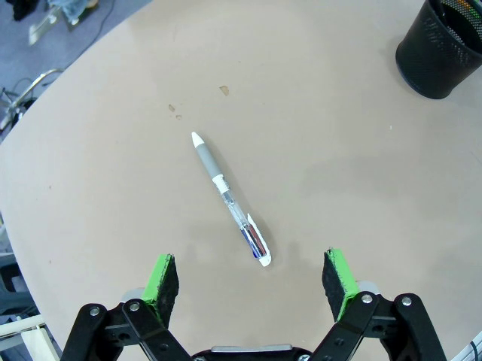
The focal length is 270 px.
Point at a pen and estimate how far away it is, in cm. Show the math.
Position in the image: (246, 225)
Edge pixels: (195, 132), (268, 264)
Size in pixels = √((268 - 195)² + (264 - 132)²) = 151 px
Actual size ≈ 13.8 cm
Distance from the camera = focal length · actual size / size in pixels = 270 · 13.8 / 151 = 24.7 cm
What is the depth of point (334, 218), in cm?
23.4
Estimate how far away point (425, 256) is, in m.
0.216
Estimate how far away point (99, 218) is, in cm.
26.7
